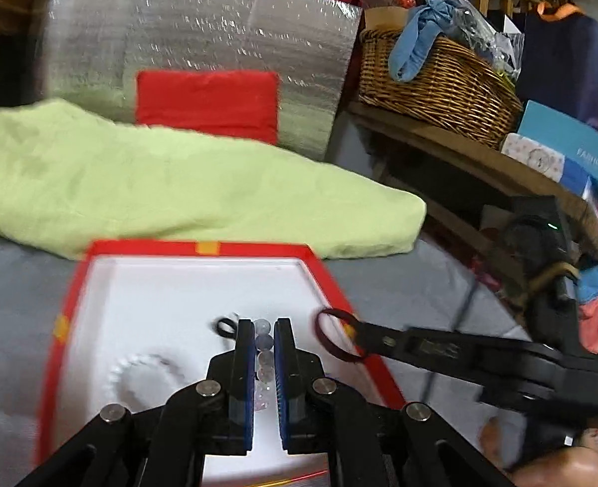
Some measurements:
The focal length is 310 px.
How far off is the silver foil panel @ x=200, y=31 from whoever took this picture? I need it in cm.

69.2 cm from the camera.

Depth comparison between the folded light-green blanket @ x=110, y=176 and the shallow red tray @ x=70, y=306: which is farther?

The folded light-green blanket is the more distant one.

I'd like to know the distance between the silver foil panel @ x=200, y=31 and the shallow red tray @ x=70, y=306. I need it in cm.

Roughly 82.8 cm in a straight line.

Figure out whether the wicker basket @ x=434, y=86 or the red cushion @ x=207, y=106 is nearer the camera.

The wicker basket is the nearer one.

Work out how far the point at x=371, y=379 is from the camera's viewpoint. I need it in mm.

Estimated at 254 mm.

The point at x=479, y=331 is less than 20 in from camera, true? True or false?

True

